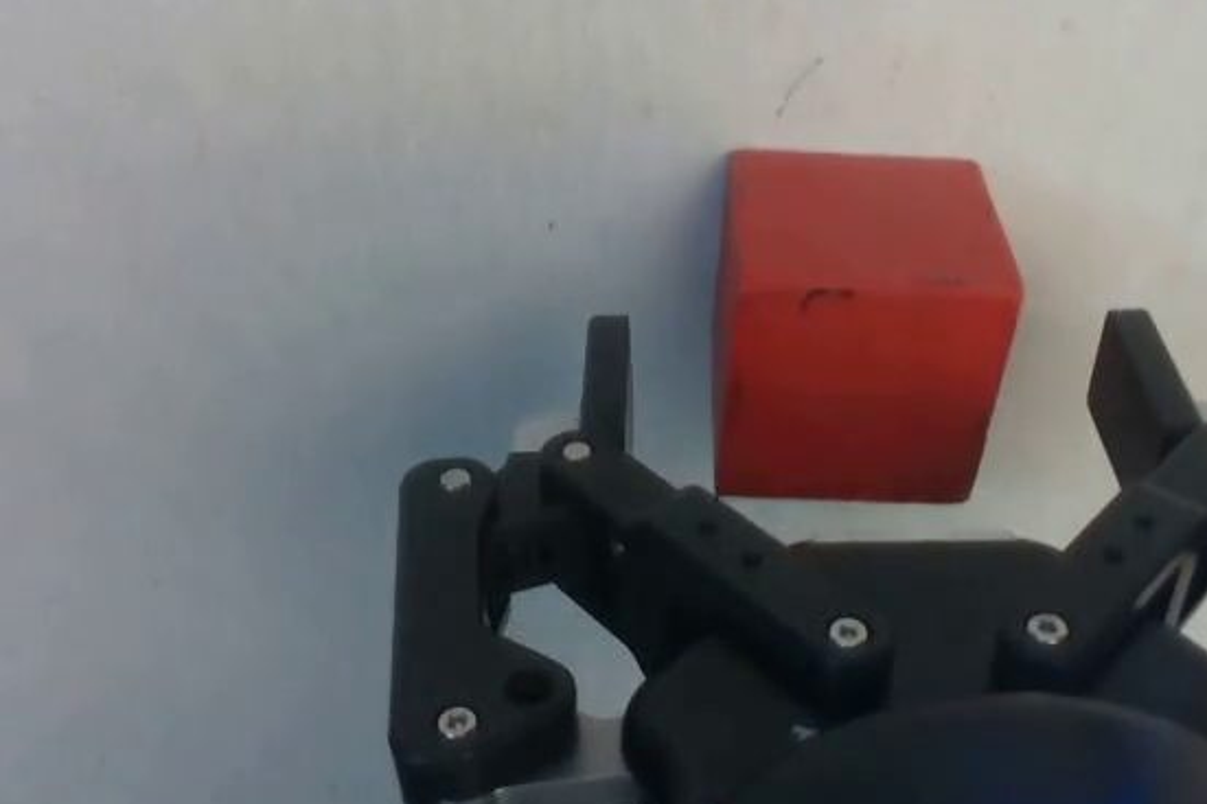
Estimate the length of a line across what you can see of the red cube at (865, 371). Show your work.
Real size ≈ 6.7 cm
Edge pixels: (860, 498), (875, 157)
Size in pixels = sqrt((875 - 860)^2 + (498 - 157)^2) = 341 px
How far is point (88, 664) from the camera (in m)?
0.36
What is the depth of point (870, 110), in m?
0.26
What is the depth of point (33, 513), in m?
0.32
